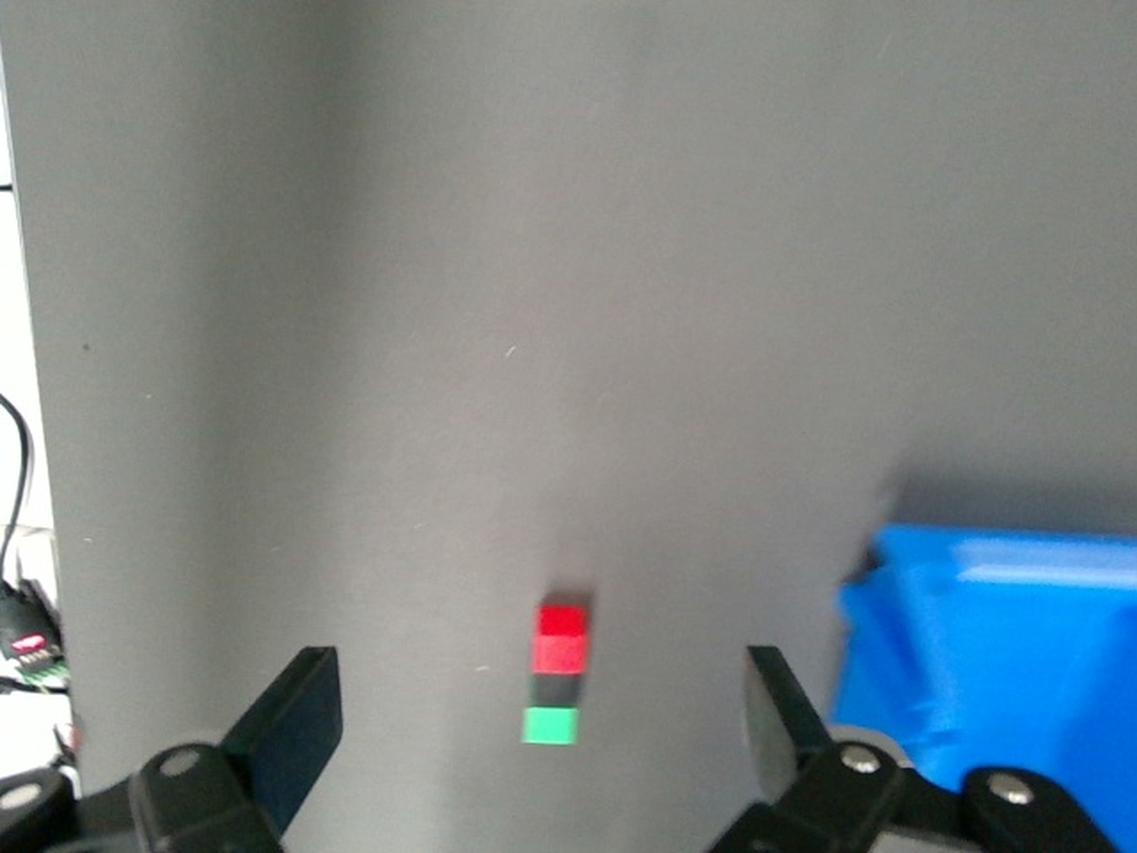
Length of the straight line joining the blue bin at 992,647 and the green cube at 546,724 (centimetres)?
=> 34 cm
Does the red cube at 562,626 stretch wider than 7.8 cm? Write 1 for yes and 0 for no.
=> 0
